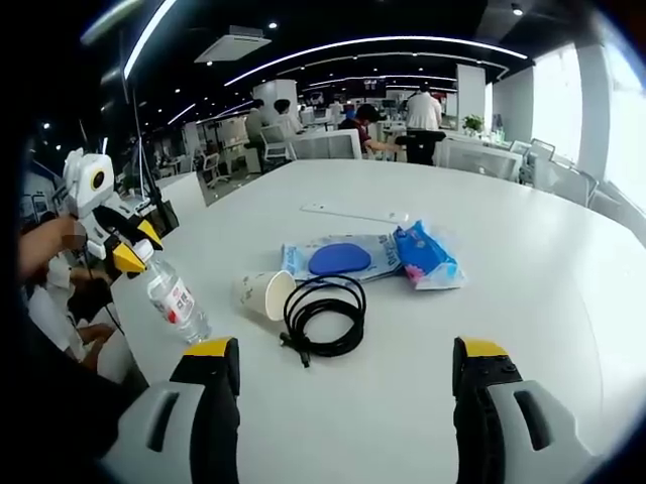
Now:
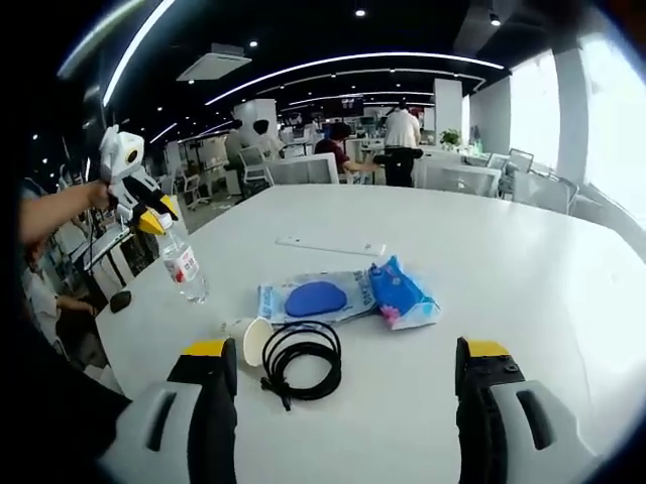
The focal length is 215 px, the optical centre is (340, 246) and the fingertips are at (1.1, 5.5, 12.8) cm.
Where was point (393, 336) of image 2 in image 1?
[417, 296]
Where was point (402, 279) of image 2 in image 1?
[426, 242]
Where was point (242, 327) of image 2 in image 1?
[265, 279]
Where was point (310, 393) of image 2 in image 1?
[330, 349]
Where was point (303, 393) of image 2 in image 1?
[323, 349]
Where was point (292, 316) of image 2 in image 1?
[315, 273]
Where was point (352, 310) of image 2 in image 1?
[376, 269]
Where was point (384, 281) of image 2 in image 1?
[408, 244]
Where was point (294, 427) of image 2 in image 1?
[312, 384]
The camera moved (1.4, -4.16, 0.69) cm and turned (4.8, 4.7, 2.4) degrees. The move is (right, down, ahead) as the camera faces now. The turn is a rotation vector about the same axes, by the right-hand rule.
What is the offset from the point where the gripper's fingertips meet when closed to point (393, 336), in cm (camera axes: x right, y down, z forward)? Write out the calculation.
Match in image 1: (417, 296)
Lens distortion: too large to triangulate
Depth: about 32.1 cm
Right of the camera: about 8.5 cm
Down from the camera: about 14.6 cm
Offset = (right, down, depth) - fingertips = (8.5, 14.6, 32.1) - (1.1, 5.5, 12.8) = (7.4, 9.1, 19.3) cm
Between the fingers? no
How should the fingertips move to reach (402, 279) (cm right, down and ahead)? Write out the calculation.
Match in image 1: (426, 242)
Lens distortion: too large to triangulate
Depth: about 35.5 cm
Right of the camera: about 10.5 cm
Down from the camera: about 5.7 cm
Offset = (right, down, depth) - fingertips = (10.5, 5.7, 35.5) - (1.1, 5.5, 12.8) = (9.4, 0.2, 22.7) cm
Between the fingers? no
